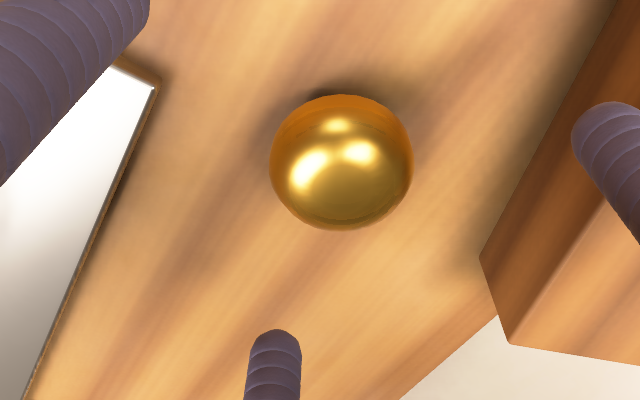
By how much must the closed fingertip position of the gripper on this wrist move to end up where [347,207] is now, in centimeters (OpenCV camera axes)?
(0.6, 0.9, 4.2)

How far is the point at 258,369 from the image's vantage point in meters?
0.158

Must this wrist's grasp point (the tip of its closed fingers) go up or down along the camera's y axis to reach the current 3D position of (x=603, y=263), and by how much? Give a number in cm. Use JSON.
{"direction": "down", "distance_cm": 2.7}

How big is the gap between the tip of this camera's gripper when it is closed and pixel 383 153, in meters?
0.037

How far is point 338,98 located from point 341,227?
4.6cm

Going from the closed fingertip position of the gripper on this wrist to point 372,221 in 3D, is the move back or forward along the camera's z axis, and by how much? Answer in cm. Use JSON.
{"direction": "forward", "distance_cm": 4.9}

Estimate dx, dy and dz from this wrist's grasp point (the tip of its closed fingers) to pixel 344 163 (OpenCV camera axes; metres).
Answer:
(0.004, -0.006, 0.031)

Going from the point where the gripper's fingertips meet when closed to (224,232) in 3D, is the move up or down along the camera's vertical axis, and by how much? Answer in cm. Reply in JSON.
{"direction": "down", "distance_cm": 2.1}

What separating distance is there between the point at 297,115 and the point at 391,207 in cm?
4.6

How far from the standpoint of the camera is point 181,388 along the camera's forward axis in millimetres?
301

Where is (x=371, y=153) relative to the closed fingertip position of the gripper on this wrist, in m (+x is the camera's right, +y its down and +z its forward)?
(0.013, -0.009, 0.031)

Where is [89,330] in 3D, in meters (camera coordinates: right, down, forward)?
(-0.119, 0.067, 0.273)

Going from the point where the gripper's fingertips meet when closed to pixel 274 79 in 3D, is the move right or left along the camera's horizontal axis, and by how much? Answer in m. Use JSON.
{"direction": "left", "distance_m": 0.020}

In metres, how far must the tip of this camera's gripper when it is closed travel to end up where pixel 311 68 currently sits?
0.063

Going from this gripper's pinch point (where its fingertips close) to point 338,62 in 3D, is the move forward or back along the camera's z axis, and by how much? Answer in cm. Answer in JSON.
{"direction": "forward", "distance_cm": 4.7}

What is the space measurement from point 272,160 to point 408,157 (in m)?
0.047

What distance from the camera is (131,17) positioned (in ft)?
0.320

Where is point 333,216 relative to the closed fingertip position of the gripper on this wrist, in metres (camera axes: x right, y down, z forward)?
(0.001, 0.012, 0.045)

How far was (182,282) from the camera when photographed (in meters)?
0.252

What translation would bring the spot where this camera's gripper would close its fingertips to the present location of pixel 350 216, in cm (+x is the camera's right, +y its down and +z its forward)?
(0.7, 1.2, 4.4)
